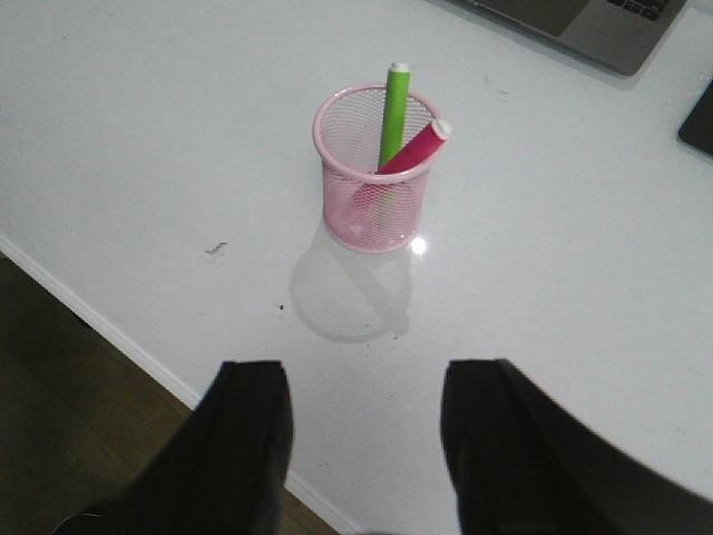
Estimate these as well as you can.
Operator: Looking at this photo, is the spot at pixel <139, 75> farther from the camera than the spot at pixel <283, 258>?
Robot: yep
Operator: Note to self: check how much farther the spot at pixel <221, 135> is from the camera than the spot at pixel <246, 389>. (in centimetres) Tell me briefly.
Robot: Something like 39.5 centimetres.
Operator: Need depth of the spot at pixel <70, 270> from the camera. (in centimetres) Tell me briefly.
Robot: Around 42.2 centimetres.
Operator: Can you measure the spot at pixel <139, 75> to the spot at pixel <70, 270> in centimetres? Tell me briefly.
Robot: It's about 21.7 centimetres.
